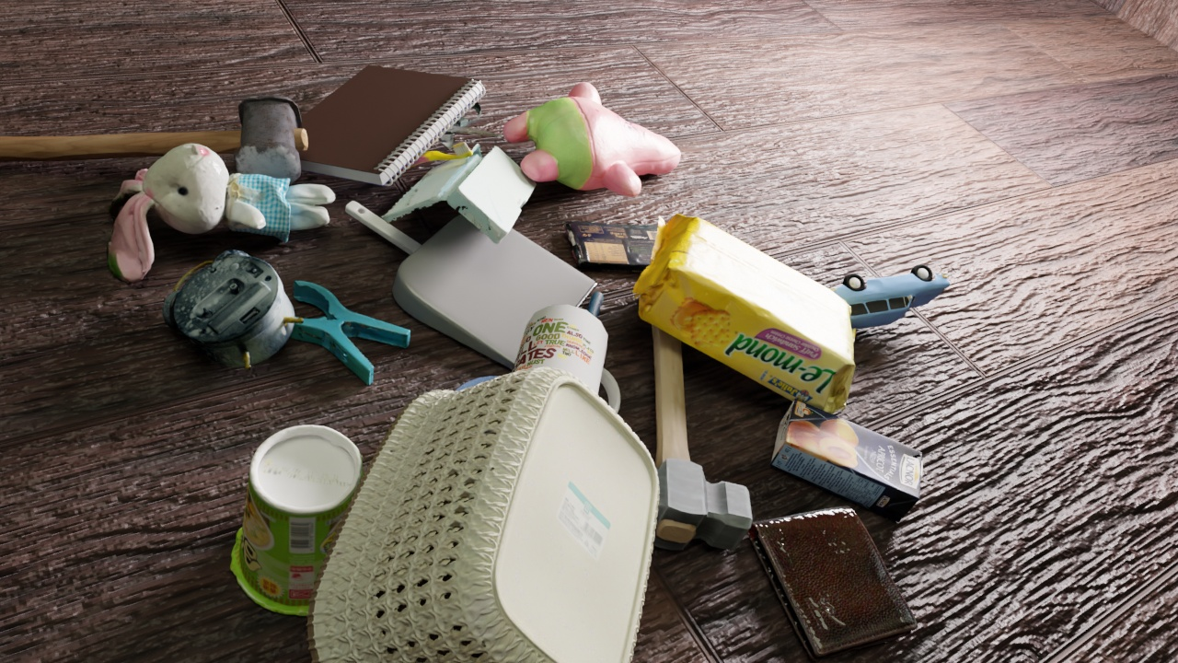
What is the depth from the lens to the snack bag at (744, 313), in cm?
85.0
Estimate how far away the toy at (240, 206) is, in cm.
78.8
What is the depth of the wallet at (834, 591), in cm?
69.3
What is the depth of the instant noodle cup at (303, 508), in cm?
58.0
